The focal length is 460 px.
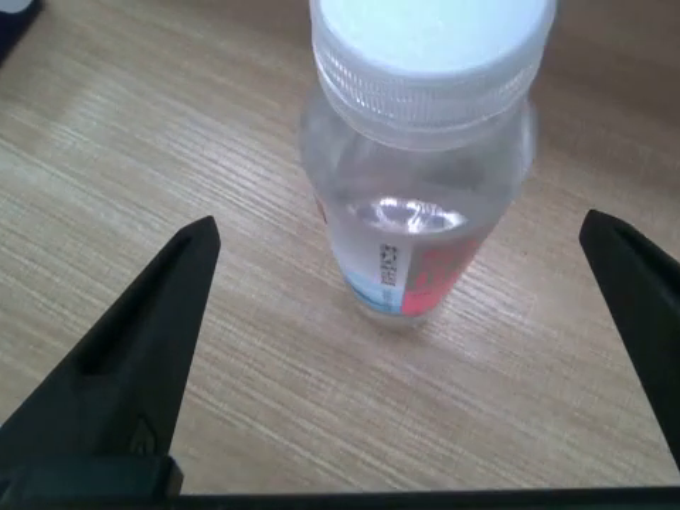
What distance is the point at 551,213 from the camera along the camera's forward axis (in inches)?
10.15

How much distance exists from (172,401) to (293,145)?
217 mm

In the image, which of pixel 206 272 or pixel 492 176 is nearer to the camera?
pixel 492 176

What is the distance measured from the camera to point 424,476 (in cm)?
22.4

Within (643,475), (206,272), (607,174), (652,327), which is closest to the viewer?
(652,327)

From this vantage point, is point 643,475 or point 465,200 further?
point 643,475

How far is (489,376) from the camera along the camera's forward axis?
9.24 inches

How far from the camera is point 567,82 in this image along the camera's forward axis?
28.2 cm

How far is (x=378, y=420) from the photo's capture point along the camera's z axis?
23.4cm

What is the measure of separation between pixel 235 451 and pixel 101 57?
0.27 m

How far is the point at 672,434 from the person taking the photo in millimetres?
81

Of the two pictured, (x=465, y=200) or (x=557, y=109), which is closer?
(x=465, y=200)

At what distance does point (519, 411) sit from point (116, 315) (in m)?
0.20

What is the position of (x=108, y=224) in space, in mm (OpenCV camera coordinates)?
(-136, -18, 280)

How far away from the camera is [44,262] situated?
0.28 metres

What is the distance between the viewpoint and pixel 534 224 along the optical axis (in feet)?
0.84

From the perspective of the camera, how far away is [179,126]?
0.30 m

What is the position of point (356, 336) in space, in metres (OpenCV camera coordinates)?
(0.009, 0.043, 0.247)

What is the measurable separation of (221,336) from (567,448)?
18.4cm

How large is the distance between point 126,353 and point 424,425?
0.18 meters

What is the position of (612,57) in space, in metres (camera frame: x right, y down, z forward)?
(0.173, -0.126, 0.285)

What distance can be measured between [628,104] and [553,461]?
213mm

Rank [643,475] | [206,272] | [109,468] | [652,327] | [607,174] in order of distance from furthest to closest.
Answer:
[607,174] > [643,475] > [206,272] > [652,327] > [109,468]
